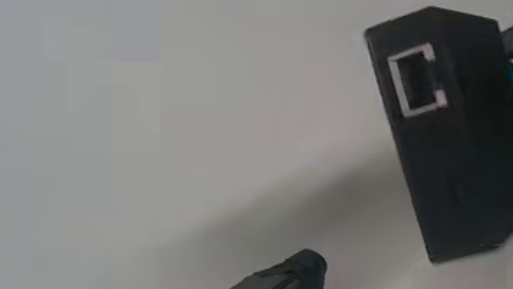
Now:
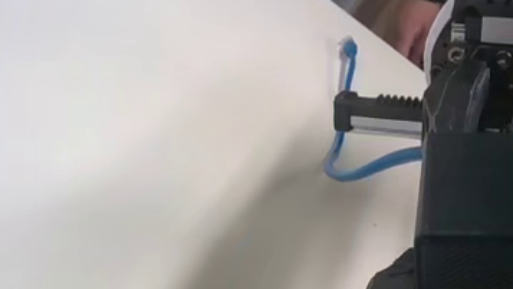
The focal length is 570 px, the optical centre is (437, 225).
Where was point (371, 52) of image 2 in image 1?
out of view
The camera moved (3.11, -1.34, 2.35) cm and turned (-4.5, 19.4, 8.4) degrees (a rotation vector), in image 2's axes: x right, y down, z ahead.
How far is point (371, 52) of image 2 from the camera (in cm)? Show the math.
In image 1: out of view, so can't triangulate
Depth ≈ 73.5 cm
